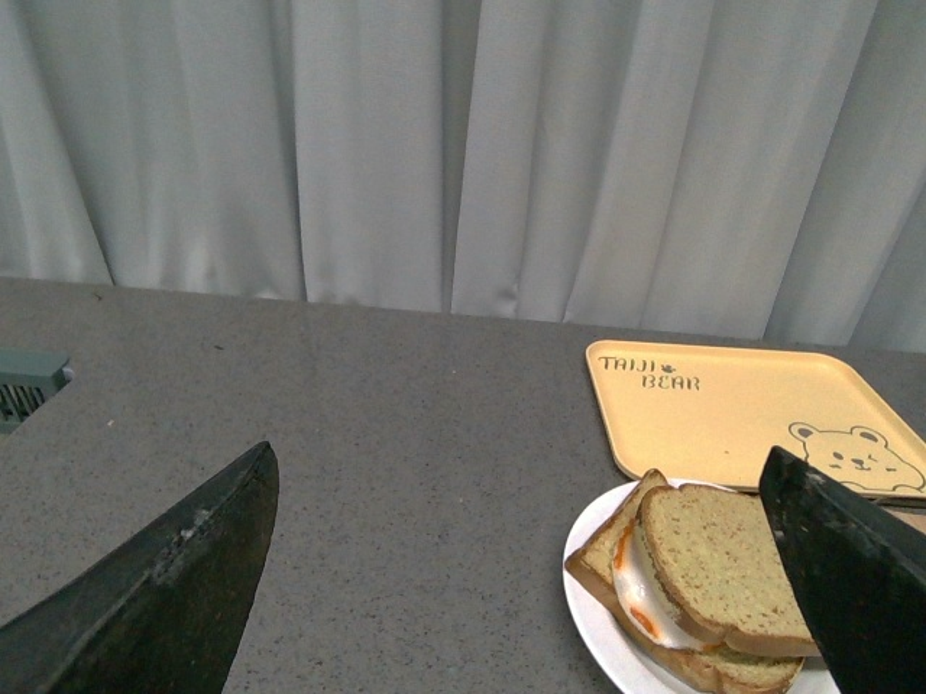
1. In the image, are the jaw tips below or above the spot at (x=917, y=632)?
above
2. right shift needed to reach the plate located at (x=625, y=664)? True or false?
true
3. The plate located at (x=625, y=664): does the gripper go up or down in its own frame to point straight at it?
down
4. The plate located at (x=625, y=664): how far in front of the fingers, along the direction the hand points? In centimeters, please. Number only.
12.3
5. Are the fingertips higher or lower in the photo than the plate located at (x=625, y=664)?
higher
